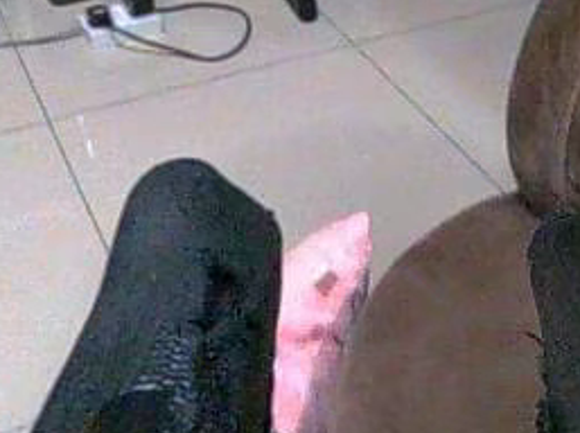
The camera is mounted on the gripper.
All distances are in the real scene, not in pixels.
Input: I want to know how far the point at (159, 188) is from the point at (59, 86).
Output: ~1468 millimetres
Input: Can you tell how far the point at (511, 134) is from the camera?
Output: About 715 millimetres from the camera.
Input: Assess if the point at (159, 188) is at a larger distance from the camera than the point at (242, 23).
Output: no
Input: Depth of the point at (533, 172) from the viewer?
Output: Around 705 millimetres.
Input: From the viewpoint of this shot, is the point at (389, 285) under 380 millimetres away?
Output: no
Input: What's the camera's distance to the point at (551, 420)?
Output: Roughly 91 millimetres from the viewpoint.
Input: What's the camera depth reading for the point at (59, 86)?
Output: Estimated at 1501 millimetres.
